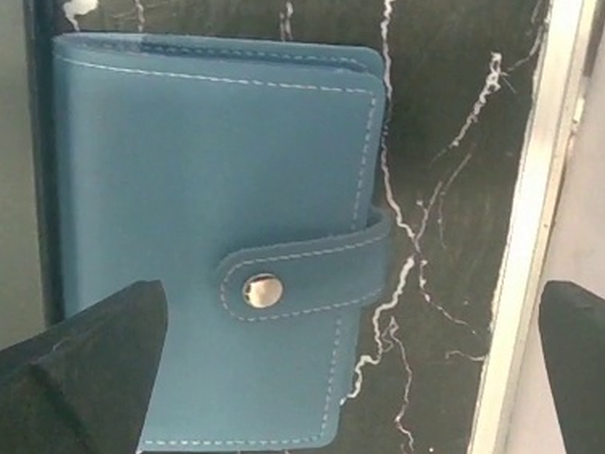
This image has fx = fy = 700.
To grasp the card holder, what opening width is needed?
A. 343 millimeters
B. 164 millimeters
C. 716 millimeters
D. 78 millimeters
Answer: D
